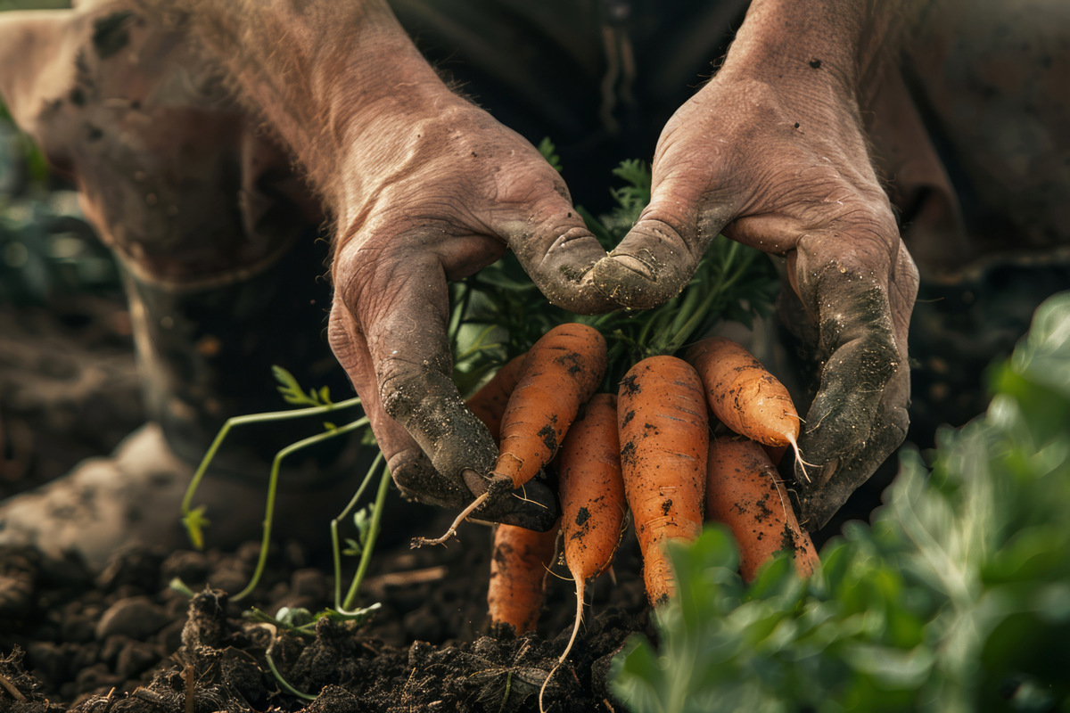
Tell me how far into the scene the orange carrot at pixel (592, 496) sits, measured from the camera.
Approx. 28.0 centimeters
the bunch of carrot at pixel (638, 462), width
Approx. 10.0 centimeters
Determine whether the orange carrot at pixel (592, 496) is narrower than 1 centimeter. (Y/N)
N
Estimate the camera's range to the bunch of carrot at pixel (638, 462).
Approx. 27.3 centimeters
